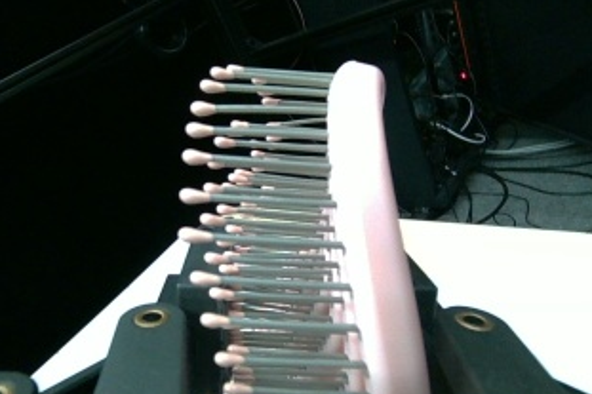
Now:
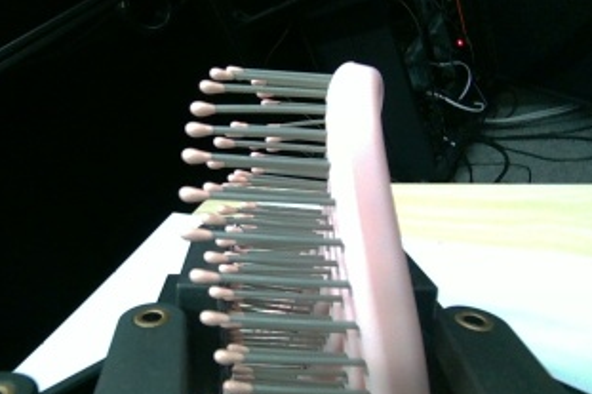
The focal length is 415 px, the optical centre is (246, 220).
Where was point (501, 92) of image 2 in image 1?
[502, 124]
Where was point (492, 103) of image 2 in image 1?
[492, 135]
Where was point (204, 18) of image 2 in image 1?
[218, 43]
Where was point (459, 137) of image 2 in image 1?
[460, 167]
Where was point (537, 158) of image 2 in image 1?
[535, 191]
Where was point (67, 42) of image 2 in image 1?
[88, 63]
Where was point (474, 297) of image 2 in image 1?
hidden
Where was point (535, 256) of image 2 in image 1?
[517, 295]
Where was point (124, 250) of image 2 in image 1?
[131, 263]
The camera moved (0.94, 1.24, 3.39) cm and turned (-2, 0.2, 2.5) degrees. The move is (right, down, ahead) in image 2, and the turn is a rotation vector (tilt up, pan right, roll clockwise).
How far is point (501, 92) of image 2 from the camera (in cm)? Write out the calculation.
Match in image 1: (502, 124)
Lens distortion: small
Without the rotation = (502, 124) rotated by (2, -0.2, -2.5) degrees = (498, 98)
Disparity in y = 98 − 92 = 6 px, too small to triangulate
Depth by eye ≈ 142.0 cm
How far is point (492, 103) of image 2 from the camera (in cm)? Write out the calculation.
Match in image 1: (492, 135)
Lens distortion: small
Without the rotation = (492, 135) rotated by (2, -0.2, -2.5) degrees = (488, 109)
Disparity in y = 109 − 103 = 6 px, too small to triangulate
Depth by eye ≈ 142.9 cm
